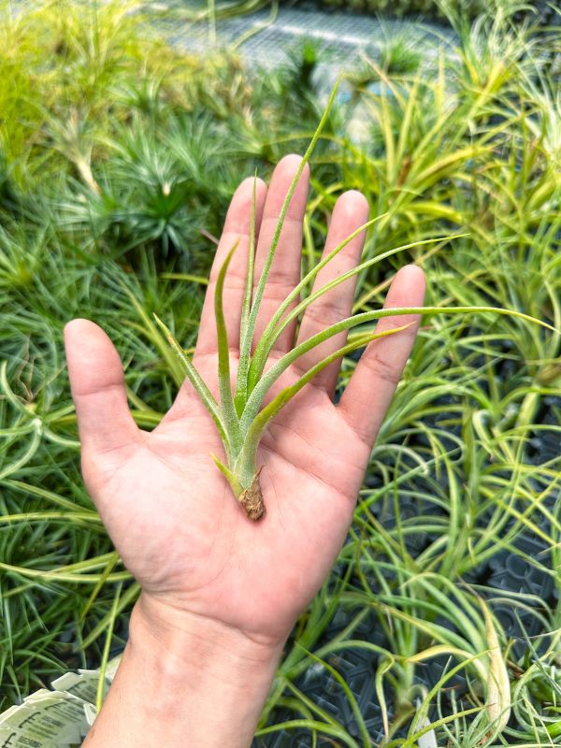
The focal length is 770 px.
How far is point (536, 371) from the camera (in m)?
0.674
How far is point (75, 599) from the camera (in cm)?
58.7
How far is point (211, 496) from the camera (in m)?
0.500
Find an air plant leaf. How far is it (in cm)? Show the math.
Position in the image: (496, 678)
Opposite edges: (481, 599), (501, 731)
Span in pixels = √((501 - 481)² + (731 - 599)²) = 134 px
True span ≈ 8.5 cm
Distance from the camera = focal length × true span / span in pixels = 770 × 8.5 / 134 = 48.8 cm
